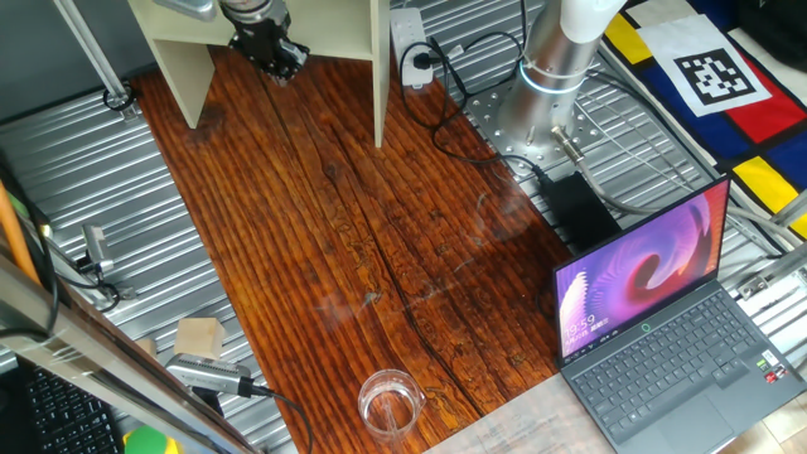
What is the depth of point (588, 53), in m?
1.01
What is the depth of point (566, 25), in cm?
93.9
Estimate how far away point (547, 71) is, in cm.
103.8
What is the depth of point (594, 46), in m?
1.00
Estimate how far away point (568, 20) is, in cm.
92.6
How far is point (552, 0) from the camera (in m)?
0.93
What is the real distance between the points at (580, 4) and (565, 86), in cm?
19.9
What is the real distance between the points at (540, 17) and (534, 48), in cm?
5.7
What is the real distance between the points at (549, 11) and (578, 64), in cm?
11.6
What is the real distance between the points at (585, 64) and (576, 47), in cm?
6.6
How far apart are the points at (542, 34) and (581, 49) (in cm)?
7.1
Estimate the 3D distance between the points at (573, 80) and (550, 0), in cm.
16.8
